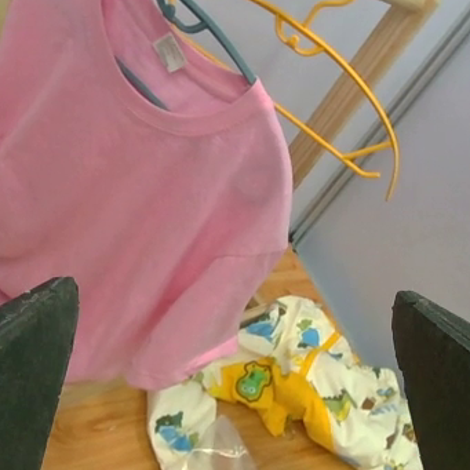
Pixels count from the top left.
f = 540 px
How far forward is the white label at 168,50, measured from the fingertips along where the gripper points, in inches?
About 13.5 inches

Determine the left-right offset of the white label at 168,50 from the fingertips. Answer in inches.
Left: 2.6 inches

